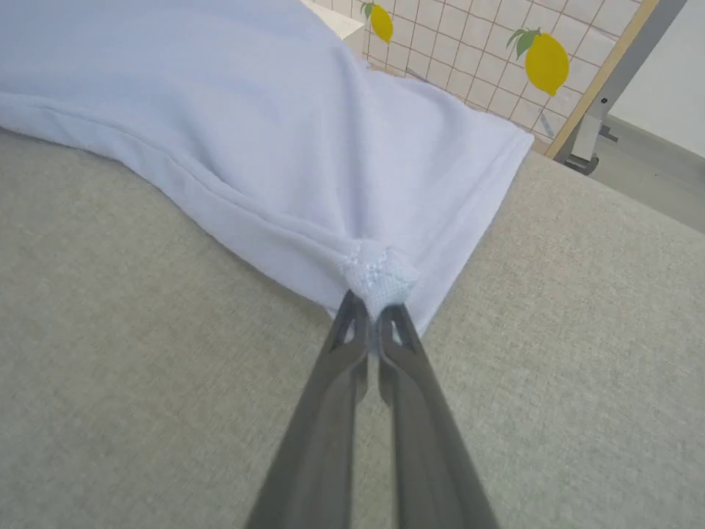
- Tell me the distance from the viewpoint to the spot at pixel (x=653, y=192).
- 29.7 inches.
- Tell me the distance from the viewpoint to the spot at pixel (x=134, y=221).
- 7.5 inches.
- Tell me the distance from the viewpoint to the spot at pixel (x=672, y=20).
- 21.7 inches.
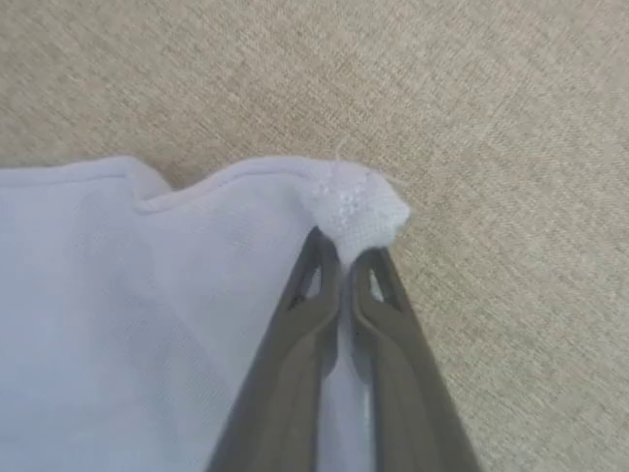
- Tell me the distance from the viewpoint to the spot at pixel (x=582, y=214).
- 5.7 inches.
- Tell me the distance from the viewpoint to the spot at pixel (x=109, y=213).
- 5.1 inches.
- Tell me the distance from the viewpoint to the spot at pixel (x=101, y=253).
- 5.2 inches.
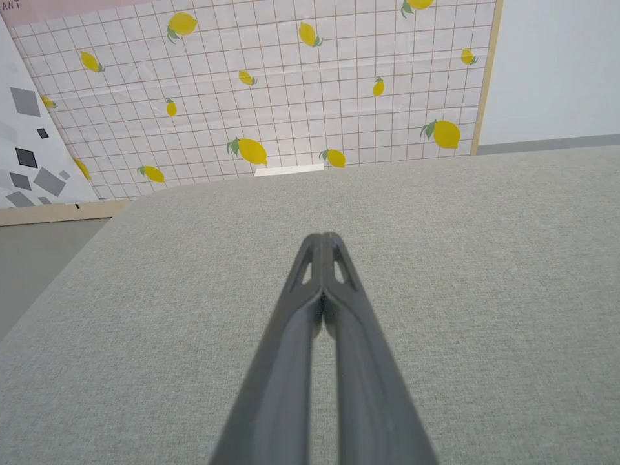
- Tell me the distance from the viewpoint to the spot at pixel (x=170, y=131).
- 35.9 inches.
- Tell me the distance from the viewpoint to the spot at pixel (x=214, y=338).
- 9.8 inches.
- Tell me the distance from the viewpoint to the spot at pixel (x=405, y=122).
- 35.2 inches.
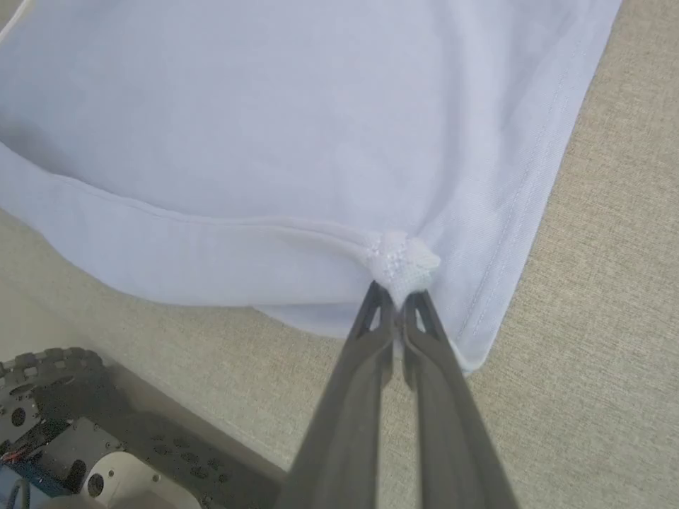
- Tell me the distance from the viewpoint to the spot at pixel (x=559, y=91).
- 7.2 inches.
- Tell me the distance from the viewpoint to the spot at pixel (x=547, y=36).
- 7.7 inches.
- Tell me the distance from the viewpoint to the spot at pixel (x=163, y=121).
- 9.8 inches.
